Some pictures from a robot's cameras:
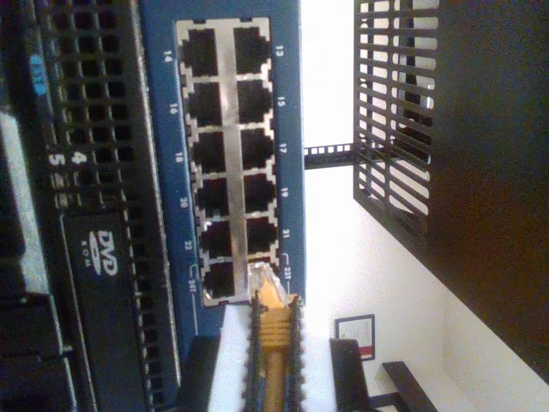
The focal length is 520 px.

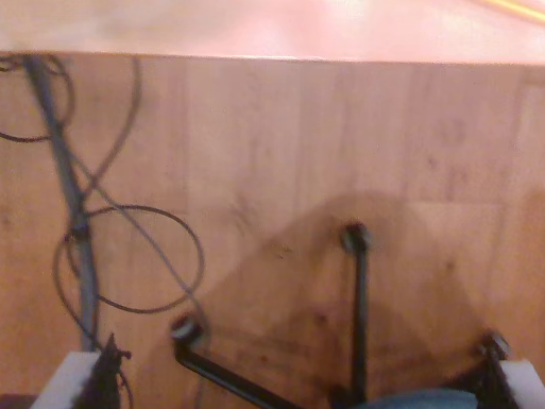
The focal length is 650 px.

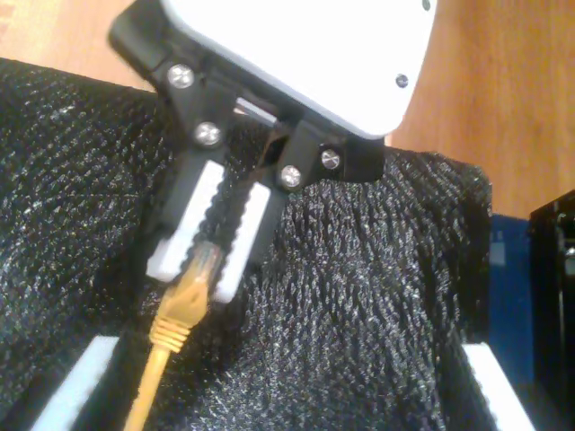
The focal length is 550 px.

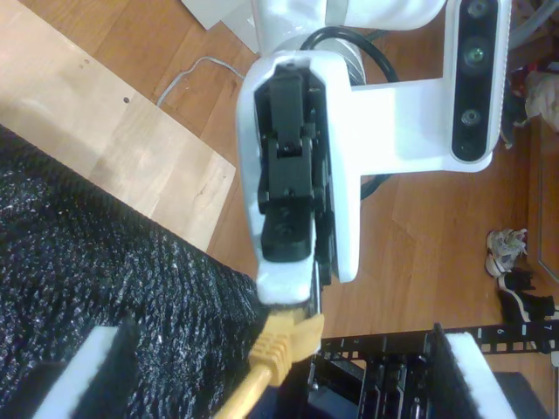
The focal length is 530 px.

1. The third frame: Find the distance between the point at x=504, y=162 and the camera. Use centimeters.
161 cm.
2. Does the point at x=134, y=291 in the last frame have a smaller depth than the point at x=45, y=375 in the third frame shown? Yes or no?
No.
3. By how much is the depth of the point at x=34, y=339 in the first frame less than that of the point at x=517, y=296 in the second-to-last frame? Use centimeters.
42 cm.
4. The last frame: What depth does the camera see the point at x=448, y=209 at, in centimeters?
268 cm.
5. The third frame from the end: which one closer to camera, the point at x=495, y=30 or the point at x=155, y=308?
The point at x=495, y=30.
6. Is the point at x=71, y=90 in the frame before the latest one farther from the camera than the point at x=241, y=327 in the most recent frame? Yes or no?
No.
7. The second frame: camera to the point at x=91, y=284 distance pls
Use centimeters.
110 cm.
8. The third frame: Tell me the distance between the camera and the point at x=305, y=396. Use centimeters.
45 cm.
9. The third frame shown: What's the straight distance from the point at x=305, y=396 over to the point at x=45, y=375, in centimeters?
20 cm.
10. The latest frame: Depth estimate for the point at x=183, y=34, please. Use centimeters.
170 cm.
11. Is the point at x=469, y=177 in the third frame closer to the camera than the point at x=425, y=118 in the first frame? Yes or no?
No.
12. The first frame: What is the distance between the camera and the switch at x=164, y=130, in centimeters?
15 cm.
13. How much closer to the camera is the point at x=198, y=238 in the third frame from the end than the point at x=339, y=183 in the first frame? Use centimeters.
258 cm.
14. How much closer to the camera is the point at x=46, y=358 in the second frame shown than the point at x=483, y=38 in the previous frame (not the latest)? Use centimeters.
57 cm.
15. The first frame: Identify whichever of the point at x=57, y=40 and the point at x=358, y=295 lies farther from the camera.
The point at x=358, y=295.
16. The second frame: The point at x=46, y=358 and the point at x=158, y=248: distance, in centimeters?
29 cm.
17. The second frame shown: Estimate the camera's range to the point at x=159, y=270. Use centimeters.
111 cm.
